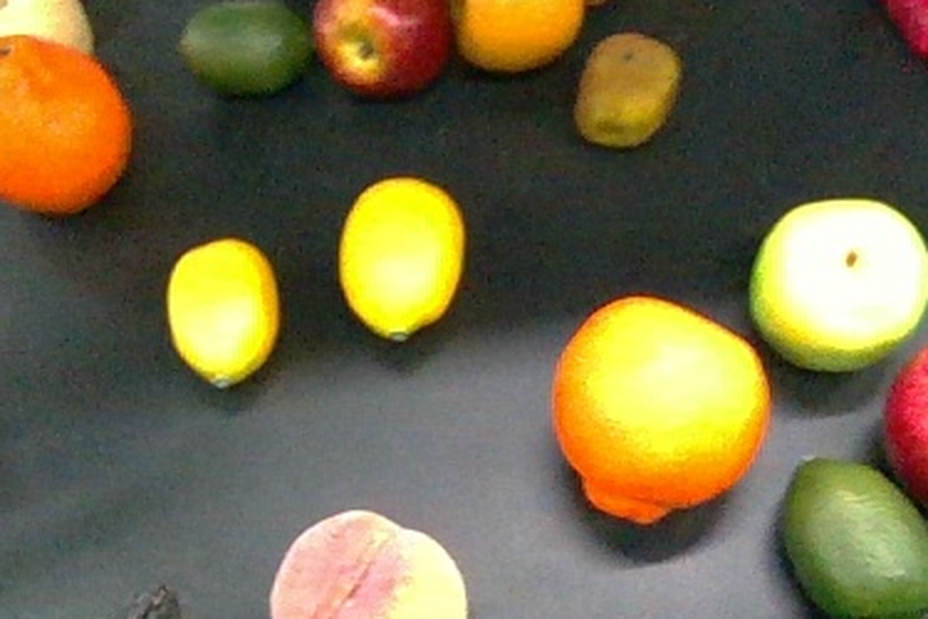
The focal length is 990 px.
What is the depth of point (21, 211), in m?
0.595
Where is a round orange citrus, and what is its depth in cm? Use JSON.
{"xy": [661, 392], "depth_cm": 41.6}
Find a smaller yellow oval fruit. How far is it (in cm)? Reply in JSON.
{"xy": [223, 298], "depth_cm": 50.4}
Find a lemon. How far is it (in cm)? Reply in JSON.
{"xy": [404, 241], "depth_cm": 50.2}
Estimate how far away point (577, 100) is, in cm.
60.6
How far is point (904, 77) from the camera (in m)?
0.600
